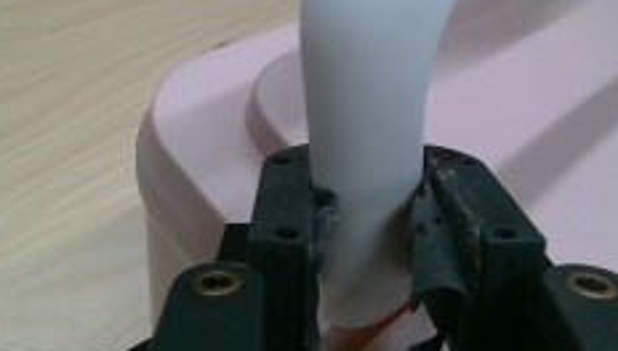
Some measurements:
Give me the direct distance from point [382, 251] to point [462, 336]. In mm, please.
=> I'd say 21mm.
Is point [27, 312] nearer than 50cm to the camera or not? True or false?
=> True.
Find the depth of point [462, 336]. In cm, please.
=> Looks like 7.9cm.
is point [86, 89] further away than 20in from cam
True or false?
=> False.
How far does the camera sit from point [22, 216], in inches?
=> 10.7in.
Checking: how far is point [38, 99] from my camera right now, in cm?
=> Estimated at 31.8cm.
